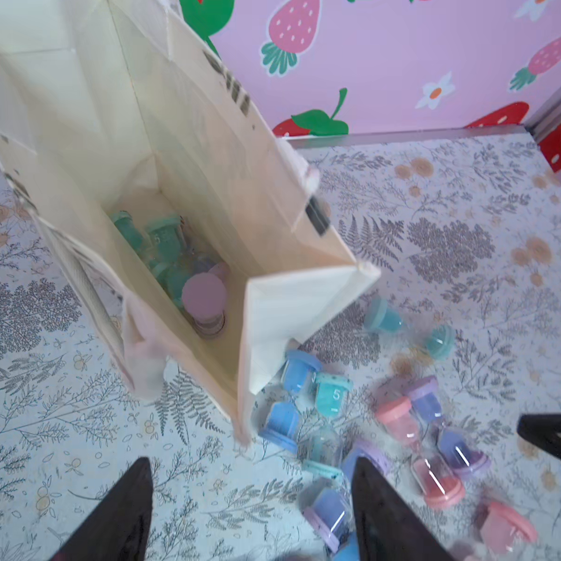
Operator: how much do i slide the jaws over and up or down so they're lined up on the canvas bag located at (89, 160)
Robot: Shift it 15.9 cm to the left and 5.7 cm up.
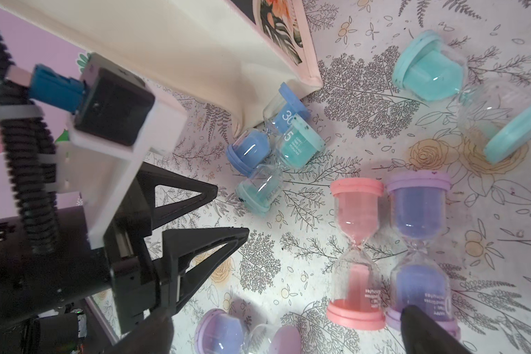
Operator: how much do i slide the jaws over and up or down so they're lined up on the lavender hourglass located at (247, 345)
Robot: Shift it 3.5 cm to the left and 12.8 cm down.
